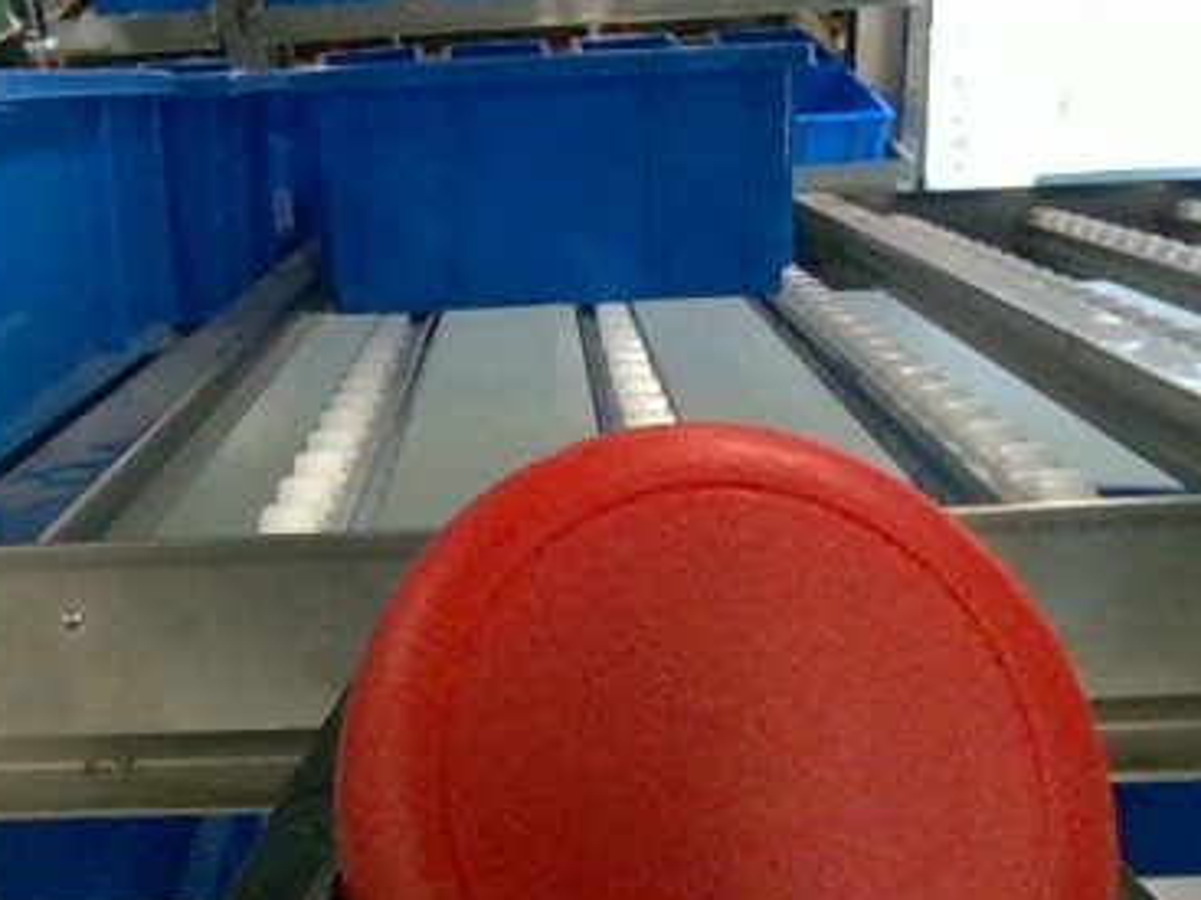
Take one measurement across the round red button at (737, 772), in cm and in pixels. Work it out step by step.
Real span ≈ 4.0 cm
Edge pixels: (335, 772), (1107, 772)
Span in pixels = 1107 - 335 = 772 px
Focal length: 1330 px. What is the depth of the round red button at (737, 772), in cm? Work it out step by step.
Depth = focal length * real span / span in pixels = 1330 * 4.0 / 772 = 6.9 cm
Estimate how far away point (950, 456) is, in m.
0.569
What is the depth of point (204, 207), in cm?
87.9
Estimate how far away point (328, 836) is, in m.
0.071
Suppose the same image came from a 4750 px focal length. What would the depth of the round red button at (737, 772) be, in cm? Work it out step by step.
Depth = focal length * real span / span in pixels = 4750 * 4.0 / 772 = 24.6 cm
